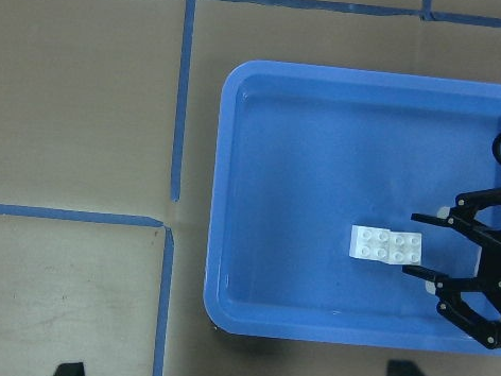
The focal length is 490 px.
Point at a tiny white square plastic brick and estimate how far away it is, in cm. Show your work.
Pixel: (373, 243)
Opposite edges: (351, 241), (420, 250)
Apparent size = √((420 - 351)² + (250 - 241)²) = 70 px
Physical size ≈ 6.9 cm
Distance from the camera = focal length × physical size / apparent size = 490 × 6.9 / 70 = 48.3 cm
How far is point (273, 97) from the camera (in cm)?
50.9
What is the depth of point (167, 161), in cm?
50.7
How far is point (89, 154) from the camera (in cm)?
50.5
